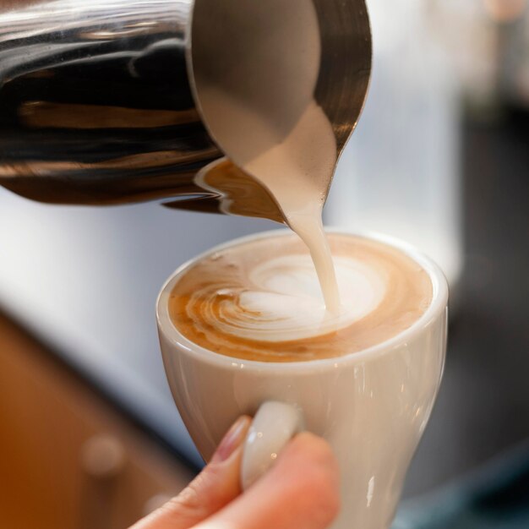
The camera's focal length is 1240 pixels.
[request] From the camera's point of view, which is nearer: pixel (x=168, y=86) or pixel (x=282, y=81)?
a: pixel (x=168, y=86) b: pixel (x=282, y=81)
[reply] a: pixel (x=168, y=86)
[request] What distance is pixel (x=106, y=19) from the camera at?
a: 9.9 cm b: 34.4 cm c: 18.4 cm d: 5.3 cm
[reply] b: 34.4 cm
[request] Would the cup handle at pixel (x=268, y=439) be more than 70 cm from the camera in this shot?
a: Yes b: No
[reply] b: No
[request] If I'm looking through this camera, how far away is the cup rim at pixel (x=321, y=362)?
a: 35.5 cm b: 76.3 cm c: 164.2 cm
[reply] a: 35.5 cm
